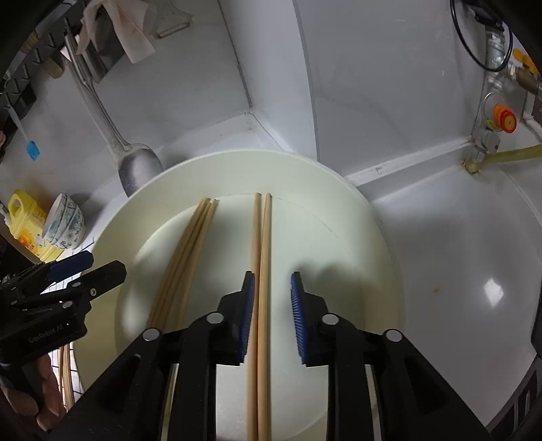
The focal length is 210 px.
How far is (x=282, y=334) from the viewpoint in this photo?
14.8 centimetres

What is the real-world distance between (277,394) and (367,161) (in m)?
0.229

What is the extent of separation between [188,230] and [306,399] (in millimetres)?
203

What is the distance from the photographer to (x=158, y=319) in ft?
0.557

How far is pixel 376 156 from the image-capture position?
19.2 centimetres

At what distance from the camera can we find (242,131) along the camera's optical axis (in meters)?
0.383

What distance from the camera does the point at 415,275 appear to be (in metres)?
0.169

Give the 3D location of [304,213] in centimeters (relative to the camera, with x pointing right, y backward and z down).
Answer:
(3.2, -20.3, -1.8)

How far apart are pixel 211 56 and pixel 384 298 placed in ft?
1.364

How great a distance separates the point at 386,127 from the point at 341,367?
20.6 centimetres

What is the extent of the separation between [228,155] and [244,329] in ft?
0.576

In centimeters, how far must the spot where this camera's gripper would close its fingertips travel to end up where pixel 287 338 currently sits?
5.0

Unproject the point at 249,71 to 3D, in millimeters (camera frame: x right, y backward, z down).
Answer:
(-35, -254, -250)

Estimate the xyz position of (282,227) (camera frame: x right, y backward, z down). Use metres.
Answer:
(0.010, -0.202, -0.004)

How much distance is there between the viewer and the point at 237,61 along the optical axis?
0.921 feet

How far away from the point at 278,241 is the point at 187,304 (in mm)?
105

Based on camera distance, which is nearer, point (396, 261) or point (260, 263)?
point (396, 261)

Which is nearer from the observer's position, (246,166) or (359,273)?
(359,273)

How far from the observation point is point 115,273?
0.123 metres

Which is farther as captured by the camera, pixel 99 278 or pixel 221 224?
pixel 221 224

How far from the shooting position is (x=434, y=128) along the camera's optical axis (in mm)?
181

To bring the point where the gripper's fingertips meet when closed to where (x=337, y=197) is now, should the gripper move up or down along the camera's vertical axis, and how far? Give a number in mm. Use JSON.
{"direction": "up", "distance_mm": 63}

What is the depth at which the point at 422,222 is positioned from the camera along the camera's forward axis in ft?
0.648

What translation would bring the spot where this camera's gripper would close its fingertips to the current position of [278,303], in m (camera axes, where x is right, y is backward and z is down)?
(0.005, -0.033, 0.022)

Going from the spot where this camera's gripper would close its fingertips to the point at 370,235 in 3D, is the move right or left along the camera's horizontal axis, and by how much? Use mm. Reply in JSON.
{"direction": "right", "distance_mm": 66}

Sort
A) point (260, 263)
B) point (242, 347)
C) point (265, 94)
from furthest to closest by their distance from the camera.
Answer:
point (265, 94) > point (260, 263) > point (242, 347)

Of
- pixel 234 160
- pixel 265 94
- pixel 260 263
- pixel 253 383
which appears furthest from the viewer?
pixel 265 94
